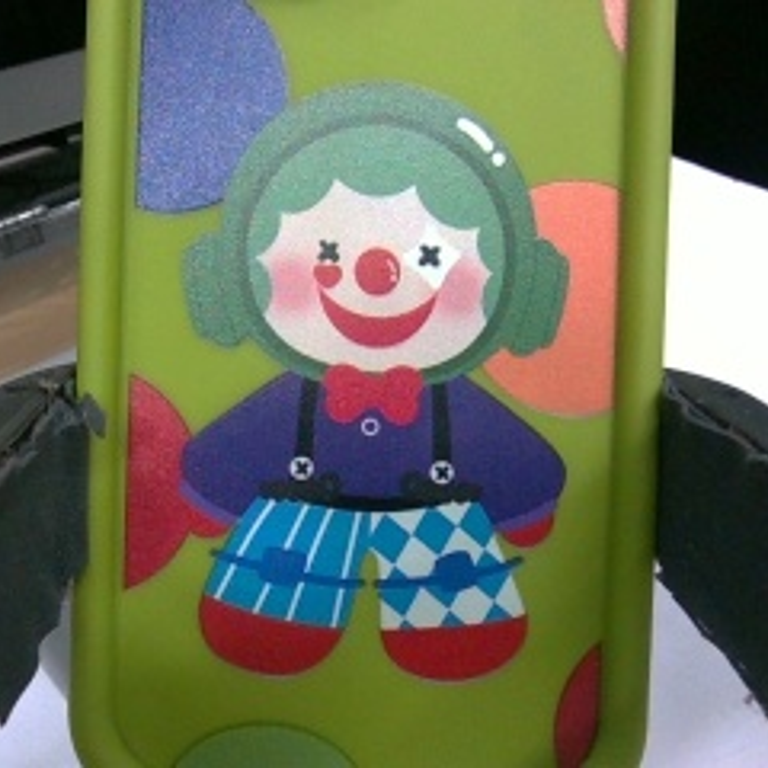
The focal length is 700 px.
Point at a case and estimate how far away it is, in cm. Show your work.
Position in the image: (376, 168)
Edges: (82, 375), (658, 388)
Apparent size = sqrt((658 - 82)^2 + (388 - 375)^2) = 576 px
Actual size: about 6.9 cm
Depth = focal length * actual size / apparent size = 700 * 6.9 / 576 = 8.4 cm
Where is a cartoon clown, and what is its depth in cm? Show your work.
Position in the image: (376, 267)
Edges: (372, 595), (380, 83)
Apparent size = sqrt((380 - 372)^2 + (595 - 83)^2) = 512 px
Actual size: about 6.1 cm
Depth = focal length * actual size / apparent size = 700 * 6.1 / 512 = 8.3 cm
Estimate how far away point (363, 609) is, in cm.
8.5
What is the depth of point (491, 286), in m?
0.082
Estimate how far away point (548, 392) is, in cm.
8.3
